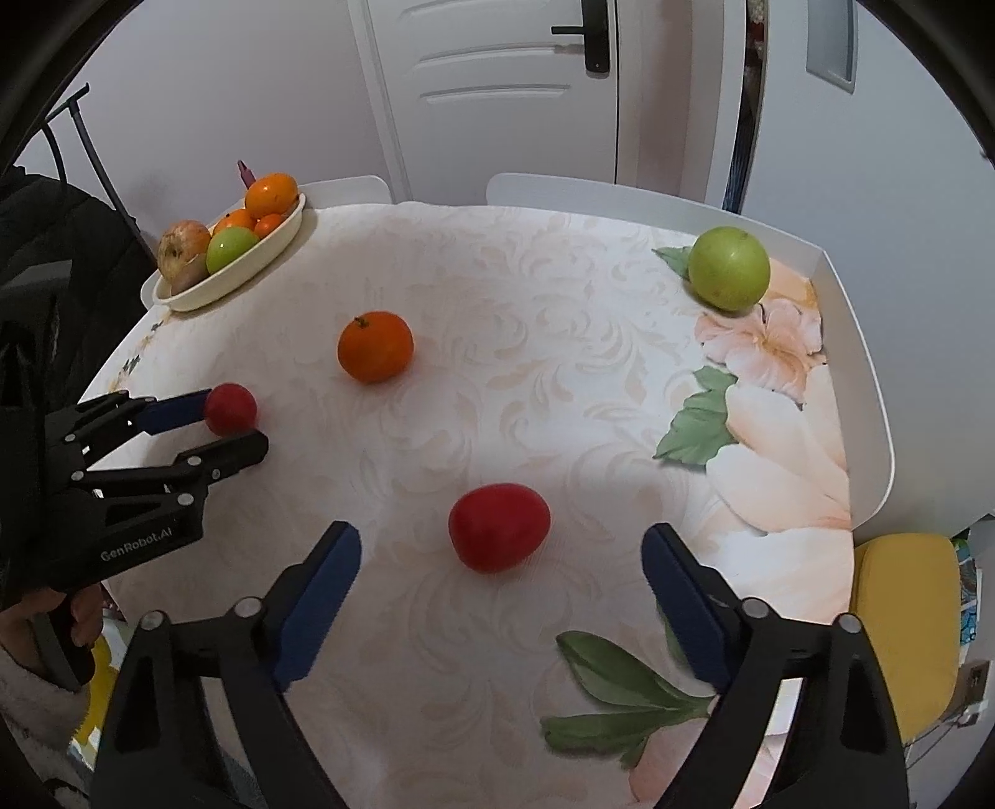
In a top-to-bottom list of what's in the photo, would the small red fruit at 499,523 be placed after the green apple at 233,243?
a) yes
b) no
a) yes

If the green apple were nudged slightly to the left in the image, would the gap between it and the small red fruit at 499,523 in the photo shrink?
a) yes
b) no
b) no

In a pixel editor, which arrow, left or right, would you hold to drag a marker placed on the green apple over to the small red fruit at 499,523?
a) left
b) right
b) right

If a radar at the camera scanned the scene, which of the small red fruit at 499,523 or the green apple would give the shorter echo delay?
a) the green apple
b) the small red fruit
b) the small red fruit

